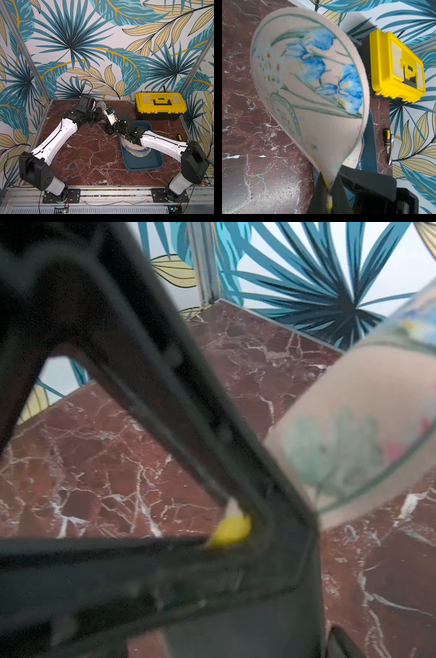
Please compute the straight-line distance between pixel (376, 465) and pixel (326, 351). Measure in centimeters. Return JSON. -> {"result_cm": 48.8}
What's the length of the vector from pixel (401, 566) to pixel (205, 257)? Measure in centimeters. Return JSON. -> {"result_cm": 58.7}
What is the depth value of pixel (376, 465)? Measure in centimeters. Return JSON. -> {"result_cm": 6.6}
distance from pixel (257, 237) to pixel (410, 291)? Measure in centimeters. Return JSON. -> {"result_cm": 25.9}
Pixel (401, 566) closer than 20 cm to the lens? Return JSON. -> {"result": false}
